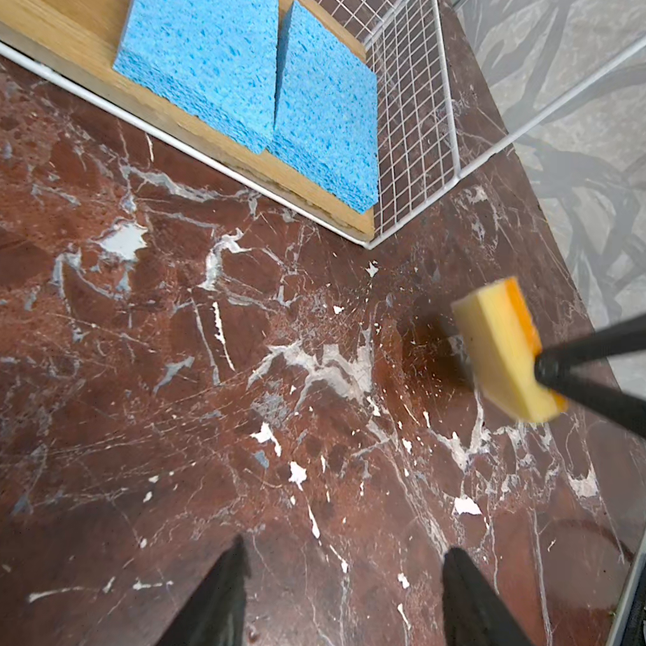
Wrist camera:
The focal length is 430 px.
Viewed from the camera, which direction does the yellow sponge located at (492,313) move if it trades places with the blue sponge located at (200,37): left or right?
Options: left | right
left
To move the blue sponge located at (200,37) onto the spot of the yellow sponge located at (492,313) by the shortest path, which way does it go in the image, right or left?
Options: left | right
right
